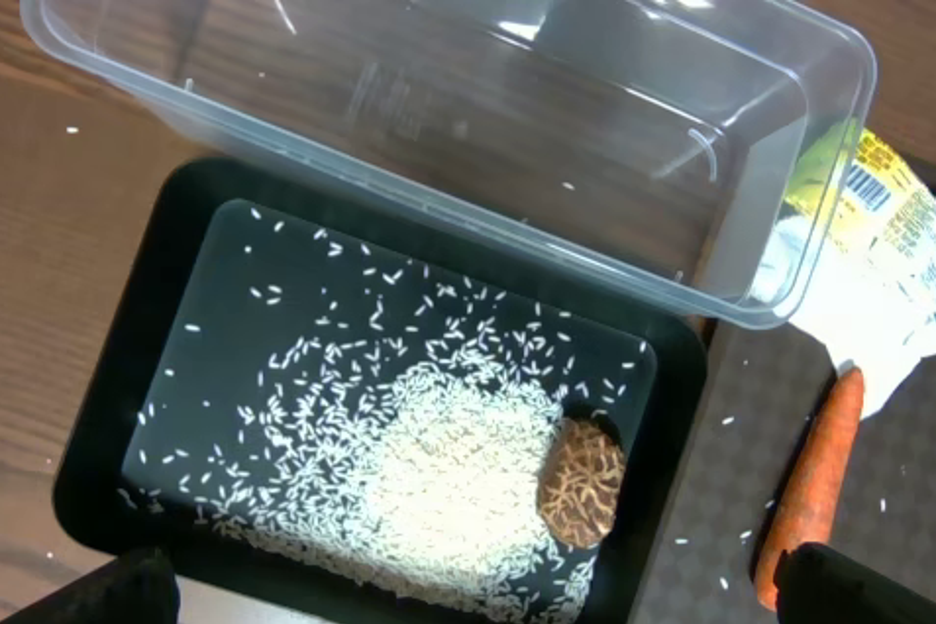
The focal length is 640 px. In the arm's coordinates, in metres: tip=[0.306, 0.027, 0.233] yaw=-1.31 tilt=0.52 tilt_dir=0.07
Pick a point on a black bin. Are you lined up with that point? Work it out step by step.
Black bin: at (122, 452)
Spot straight below the gripper: (430, 441)
Offset right in the picture ≈ -0.154 m
Offset up in the picture ≈ -0.007 m
Picture right, in the arm's axes = (cos(yaw), sin(yaw)) = (cos(-1.31), sin(-1.31)) = (0.258, -0.966)
Picture up, in the arm's axes = (-sin(yaw), cos(yaw)) = (0.966, 0.258)
Move = offset right * picture right + offset up * picture up = -0.154 * (0.258, -0.966) + (-0.007) * (0.966, 0.258) = (-0.046, 0.147) m
Goal = tip + move = (0.306, 0.027) + (-0.046, 0.147) = (0.260, 0.174) m
Length of the move = sqrt((-0.046)^2 + 0.147^2) = 0.154 m
Lined up (within 0.02 m)? 0.154 >= 0.02, so no
